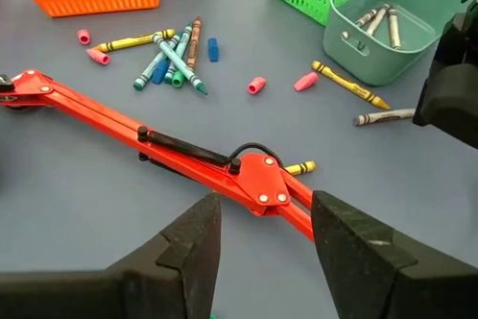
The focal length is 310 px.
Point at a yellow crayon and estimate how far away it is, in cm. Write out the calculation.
Pixel: (320, 67)
Edges: (312, 63), (390, 109)
Size in pixels = sqrt((390 - 312)**2 + (109 - 63)**2) = 91 px
Actual size ~ 9.2 cm
Distance = focal length * actual size / size in pixels = 310 * 9.2 / 91 = 31.3 cm
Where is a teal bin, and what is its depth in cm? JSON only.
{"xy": [375, 62], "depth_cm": 29.9}
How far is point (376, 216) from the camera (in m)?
0.263
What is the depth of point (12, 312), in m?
0.037
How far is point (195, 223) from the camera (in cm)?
8.1
